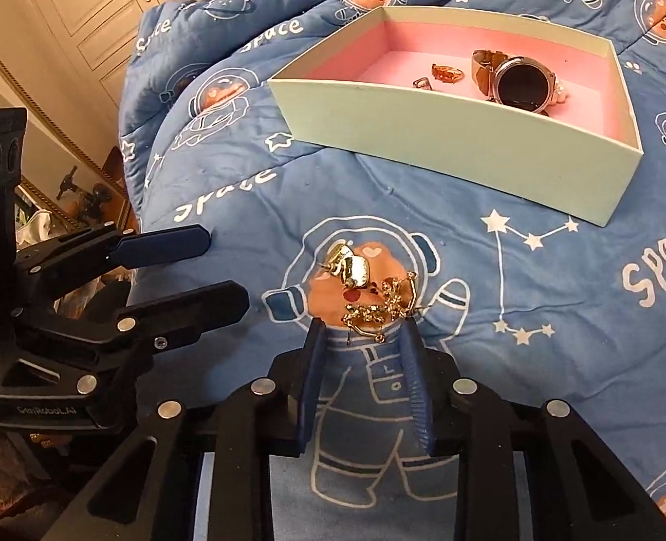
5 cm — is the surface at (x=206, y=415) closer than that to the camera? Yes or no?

no

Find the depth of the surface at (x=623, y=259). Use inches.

approx. 3.8 in

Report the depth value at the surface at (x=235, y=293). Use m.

approx. 0.119 m

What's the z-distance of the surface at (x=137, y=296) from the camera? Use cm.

approx. 16.7 cm

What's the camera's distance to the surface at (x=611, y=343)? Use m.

approx. 0.086 m

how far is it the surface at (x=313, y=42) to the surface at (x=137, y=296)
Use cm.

approx. 28.7 cm

